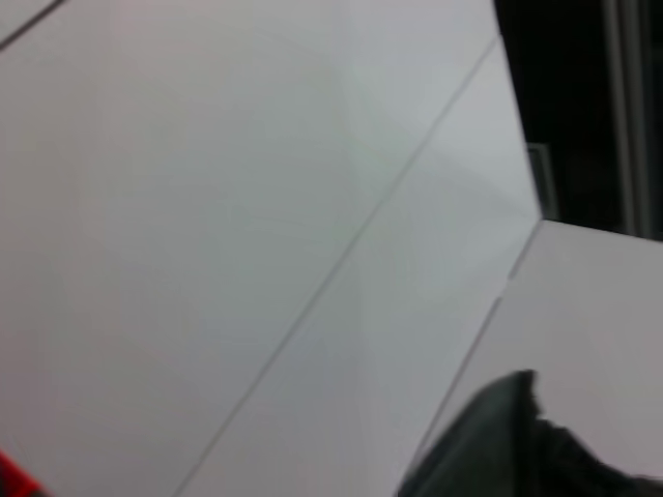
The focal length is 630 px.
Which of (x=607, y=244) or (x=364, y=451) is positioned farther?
(x=607, y=244)

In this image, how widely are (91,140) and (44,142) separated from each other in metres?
0.036

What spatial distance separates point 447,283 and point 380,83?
374 millimetres

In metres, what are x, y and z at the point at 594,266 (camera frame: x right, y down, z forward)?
(0.507, 0.029, 1.197)

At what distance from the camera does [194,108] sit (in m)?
0.538

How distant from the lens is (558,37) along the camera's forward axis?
124.74 inches

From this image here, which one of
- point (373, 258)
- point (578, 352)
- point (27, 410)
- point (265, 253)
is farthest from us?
point (578, 352)

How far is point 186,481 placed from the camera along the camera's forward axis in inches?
24.19

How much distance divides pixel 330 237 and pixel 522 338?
548 millimetres

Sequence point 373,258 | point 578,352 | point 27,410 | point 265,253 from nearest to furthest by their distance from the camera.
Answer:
1. point 27,410
2. point 265,253
3. point 373,258
4. point 578,352

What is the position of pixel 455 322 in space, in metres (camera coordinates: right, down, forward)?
(0.218, 0.119, 1.055)

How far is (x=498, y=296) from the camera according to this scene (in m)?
1.193

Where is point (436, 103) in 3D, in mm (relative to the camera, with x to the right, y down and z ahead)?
(155, -206, 877)

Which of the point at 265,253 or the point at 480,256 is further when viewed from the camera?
the point at 480,256

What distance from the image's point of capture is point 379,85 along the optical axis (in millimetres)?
757

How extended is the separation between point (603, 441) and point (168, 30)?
840 mm

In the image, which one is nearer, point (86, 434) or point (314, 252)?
point (86, 434)

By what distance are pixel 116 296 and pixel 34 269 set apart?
0.073 metres

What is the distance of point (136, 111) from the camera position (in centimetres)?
49.4

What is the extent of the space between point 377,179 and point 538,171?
11.329 ft

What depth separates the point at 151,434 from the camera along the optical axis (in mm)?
568

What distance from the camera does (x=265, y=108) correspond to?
60.7 cm

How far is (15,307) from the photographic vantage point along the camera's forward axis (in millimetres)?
445
